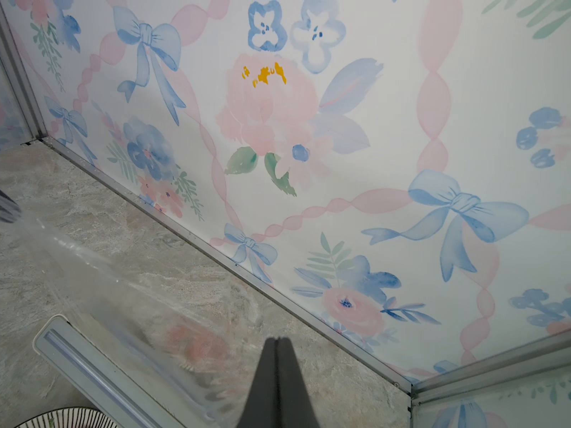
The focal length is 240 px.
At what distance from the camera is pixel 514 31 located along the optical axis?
0.240 metres

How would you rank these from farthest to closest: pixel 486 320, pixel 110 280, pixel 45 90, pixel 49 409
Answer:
pixel 45 90, pixel 110 280, pixel 486 320, pixel 49 409

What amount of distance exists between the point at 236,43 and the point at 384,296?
1.624ft

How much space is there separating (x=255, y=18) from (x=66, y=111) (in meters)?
0.572

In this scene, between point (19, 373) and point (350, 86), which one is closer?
point (350, 86)

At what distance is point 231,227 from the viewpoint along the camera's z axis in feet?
1.867

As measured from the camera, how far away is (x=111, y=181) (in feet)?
2.118

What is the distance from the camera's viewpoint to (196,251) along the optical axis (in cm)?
59.1

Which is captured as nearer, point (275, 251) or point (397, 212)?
point (397, 212)

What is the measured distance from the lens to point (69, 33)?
46.9cm

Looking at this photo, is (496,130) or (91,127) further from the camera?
(91,127)

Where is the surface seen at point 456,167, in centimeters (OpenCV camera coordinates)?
(22.7, -5.8, 32.0)

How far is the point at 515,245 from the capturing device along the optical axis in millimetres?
339

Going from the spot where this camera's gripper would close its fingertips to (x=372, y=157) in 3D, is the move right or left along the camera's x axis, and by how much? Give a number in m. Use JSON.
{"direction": "right", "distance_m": 0.129}

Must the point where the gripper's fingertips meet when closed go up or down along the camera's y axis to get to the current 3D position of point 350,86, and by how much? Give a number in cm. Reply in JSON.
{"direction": "up", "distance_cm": 21.1}

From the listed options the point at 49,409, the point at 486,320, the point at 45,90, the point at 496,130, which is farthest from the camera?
the point at 45,90

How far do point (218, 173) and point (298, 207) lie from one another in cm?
17.9

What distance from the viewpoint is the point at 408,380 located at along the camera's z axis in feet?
1.919

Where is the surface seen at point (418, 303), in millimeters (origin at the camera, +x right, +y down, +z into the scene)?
(254, 160, 460)

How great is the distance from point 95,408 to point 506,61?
661mm

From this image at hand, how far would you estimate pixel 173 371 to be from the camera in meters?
0.427

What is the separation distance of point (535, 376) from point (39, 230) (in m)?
0.956

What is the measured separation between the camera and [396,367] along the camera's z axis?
58.1 cm

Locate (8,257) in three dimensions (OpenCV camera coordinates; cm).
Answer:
(-52.7, 7.8, 45.0)

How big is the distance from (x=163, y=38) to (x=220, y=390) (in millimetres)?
578

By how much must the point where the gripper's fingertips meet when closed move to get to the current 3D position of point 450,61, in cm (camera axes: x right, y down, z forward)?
(18.5, -21.0, 17.5)

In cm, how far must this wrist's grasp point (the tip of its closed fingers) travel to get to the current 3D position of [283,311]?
50.3
